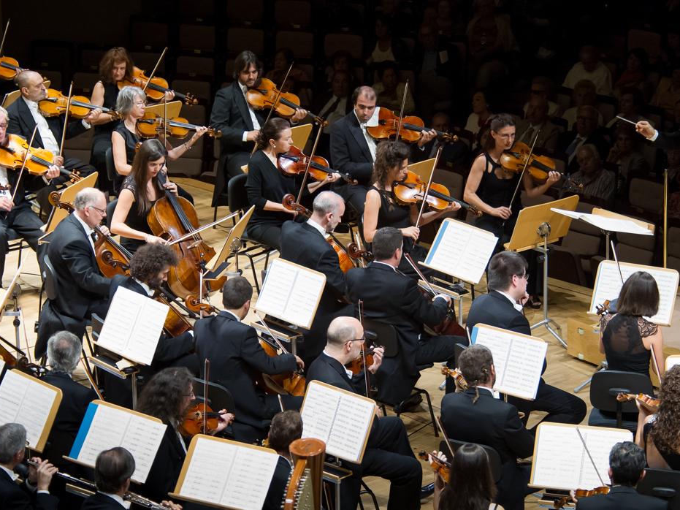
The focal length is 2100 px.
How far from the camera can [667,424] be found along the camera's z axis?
29.1 ft

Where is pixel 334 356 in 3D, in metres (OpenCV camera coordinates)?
(-0.02, 0.49, 10.05)

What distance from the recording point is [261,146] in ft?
47.4

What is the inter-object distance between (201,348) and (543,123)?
26.0 feet

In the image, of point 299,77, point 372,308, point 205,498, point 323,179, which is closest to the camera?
point 205,498

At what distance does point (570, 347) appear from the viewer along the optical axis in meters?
13.7

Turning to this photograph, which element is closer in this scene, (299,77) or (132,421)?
(132,421)

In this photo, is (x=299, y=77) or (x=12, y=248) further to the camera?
(x=299, y=77)

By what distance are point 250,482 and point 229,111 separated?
8.29 m

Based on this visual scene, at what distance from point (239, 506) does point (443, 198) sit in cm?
602

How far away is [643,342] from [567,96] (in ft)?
30.6

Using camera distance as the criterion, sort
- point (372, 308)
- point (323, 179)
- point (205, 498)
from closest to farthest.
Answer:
point (205, 498)
point (372, 308)
point (323, 179)

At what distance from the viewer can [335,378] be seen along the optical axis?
9.90 meters

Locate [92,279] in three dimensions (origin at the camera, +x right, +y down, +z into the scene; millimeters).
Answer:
(-1387, 137, 11789)

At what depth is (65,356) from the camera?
995 cm

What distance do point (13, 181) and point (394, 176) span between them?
9.26ft

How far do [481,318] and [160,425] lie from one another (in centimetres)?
256

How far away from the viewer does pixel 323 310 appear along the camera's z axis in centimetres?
1228

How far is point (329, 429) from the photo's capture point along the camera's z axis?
915 centimetres

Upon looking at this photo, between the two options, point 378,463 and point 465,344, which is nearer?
point 378,463

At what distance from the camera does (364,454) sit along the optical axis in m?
9.66

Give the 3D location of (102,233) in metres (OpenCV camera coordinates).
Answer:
(-1.38, -0.13, 12.23)

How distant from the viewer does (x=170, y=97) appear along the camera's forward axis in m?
17.3
